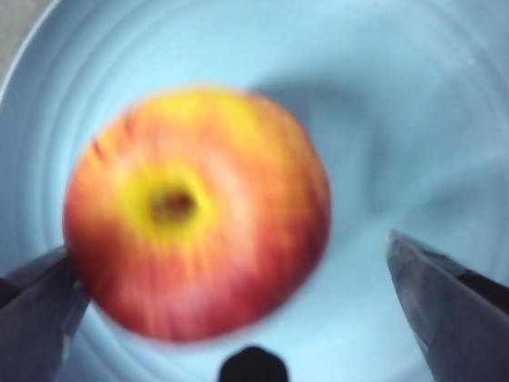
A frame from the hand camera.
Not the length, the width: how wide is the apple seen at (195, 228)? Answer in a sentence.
To fit around the apple seen at (195, 228), the fingers should spread 6.2 cm.
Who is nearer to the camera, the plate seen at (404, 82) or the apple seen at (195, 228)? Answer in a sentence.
Comparing the plate seen at (404, 82) with the apple seen at (195, 228), the nearer to the camera is the apple.
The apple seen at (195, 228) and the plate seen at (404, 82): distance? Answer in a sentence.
The distance separating the apple seen at (195, 228) and the plate seen at (404, 82) is roughly 9.6 cm.
